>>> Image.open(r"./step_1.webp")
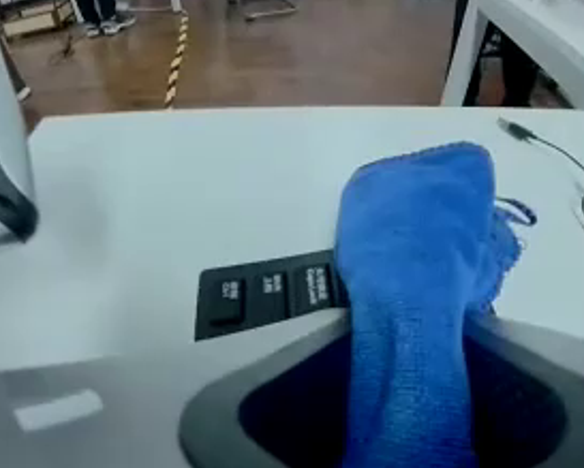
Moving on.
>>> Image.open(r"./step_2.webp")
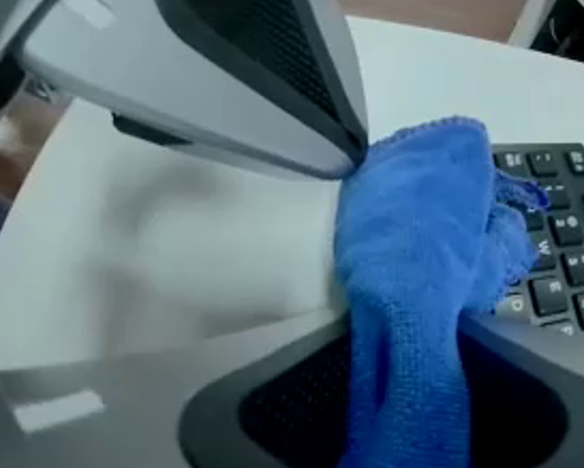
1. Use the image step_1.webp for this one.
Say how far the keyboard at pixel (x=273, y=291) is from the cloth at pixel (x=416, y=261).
0.073 m or so.
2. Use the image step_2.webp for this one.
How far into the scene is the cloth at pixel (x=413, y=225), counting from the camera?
Looks like 0.098 m.
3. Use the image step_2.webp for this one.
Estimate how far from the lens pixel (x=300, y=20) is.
Looks like 0.090 m.
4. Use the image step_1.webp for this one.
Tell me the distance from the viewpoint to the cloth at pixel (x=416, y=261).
The depth is 0.093 m.
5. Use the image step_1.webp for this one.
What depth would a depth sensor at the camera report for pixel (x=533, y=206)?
Close to 0.173 m.
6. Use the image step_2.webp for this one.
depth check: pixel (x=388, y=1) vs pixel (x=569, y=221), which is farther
Pixel (x=388, y=1) is the more distant one.
